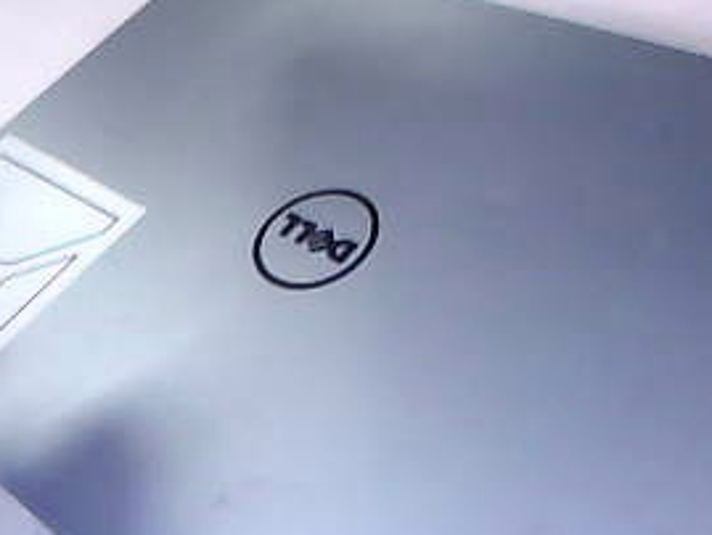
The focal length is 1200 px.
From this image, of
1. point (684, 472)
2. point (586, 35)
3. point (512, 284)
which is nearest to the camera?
point (684, 472)

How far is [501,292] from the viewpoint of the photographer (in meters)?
0.345

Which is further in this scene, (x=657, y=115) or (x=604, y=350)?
(x=657, y=115)

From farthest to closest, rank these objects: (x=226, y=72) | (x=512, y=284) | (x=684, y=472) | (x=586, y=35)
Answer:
1. (x=226, y=72)
2. (x=586, y=35)
3. (x=512, y=284)
4. (x=684, y=472)

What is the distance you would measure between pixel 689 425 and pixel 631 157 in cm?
8.8

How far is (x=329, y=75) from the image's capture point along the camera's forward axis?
421 millimetres

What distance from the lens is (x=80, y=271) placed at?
15.76 inches

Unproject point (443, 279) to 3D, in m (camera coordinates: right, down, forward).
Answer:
(0.025, 0.003, 0.354)

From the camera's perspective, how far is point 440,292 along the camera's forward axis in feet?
1.152

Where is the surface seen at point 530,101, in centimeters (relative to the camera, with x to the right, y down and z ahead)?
(5.5, -5.2, 38.2)

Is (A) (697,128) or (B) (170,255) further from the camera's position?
(B) (170,255)

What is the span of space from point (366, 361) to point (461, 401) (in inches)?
1.24

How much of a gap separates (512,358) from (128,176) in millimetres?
163

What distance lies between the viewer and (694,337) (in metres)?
0.320

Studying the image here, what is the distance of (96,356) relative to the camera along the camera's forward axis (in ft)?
1.234

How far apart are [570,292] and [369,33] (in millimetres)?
139

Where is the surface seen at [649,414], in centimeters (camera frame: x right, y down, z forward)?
(7.4, 3.7, 31.1)

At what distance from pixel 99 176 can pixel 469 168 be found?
0.453ft

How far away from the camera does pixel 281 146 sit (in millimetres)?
407

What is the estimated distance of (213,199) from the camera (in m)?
0.402

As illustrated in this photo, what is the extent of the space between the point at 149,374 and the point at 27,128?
143mm

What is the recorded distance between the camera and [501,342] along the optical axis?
1.102 ft

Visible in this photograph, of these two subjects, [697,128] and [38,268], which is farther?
[38,268]
